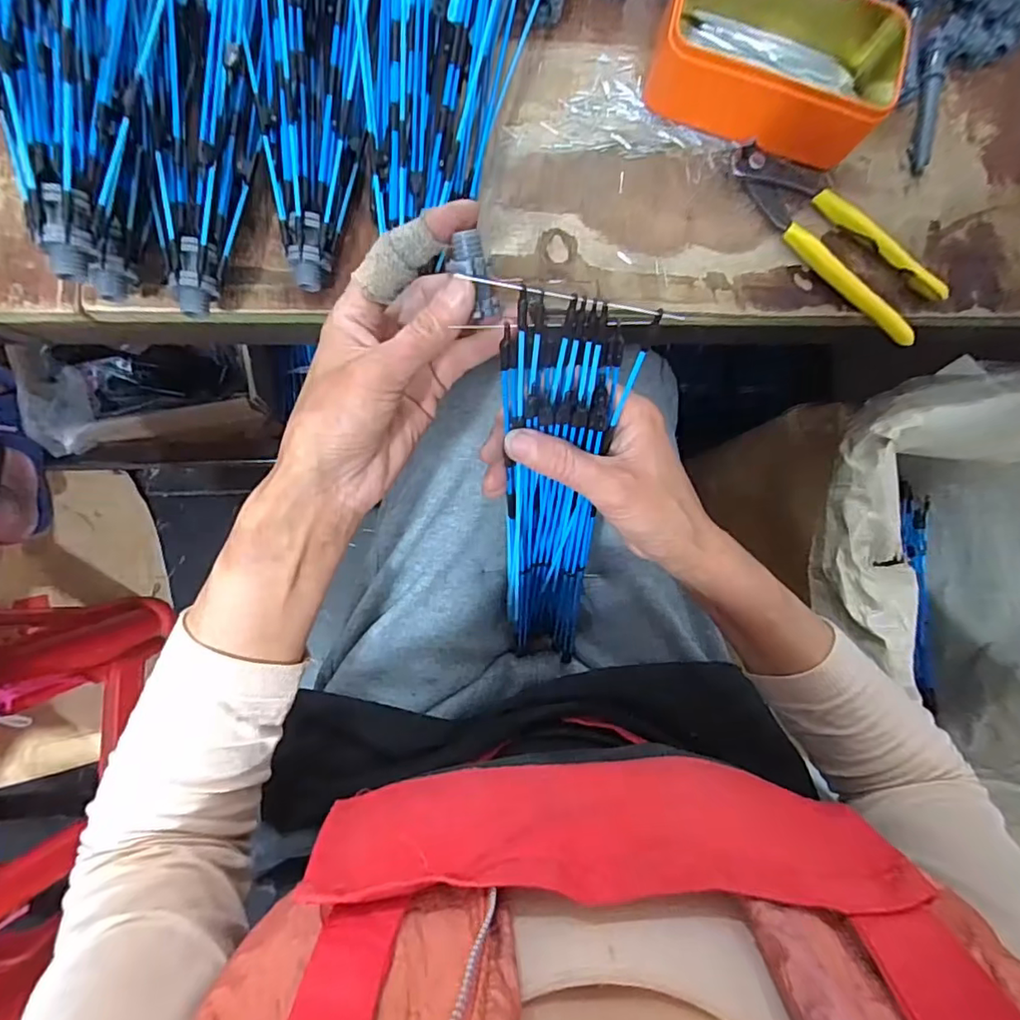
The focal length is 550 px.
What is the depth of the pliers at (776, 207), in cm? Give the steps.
Edge pixels: (730, 168), (915, 332)
Actual size parallel to the image plane ≈ 15.9 cm
Size in pixels = √((915 - 730)² + (332 - 168)²) = 247 px
Distance = focal length × actual size / size in pixels = 550 × 15.9 / 247 = 35.4 cm
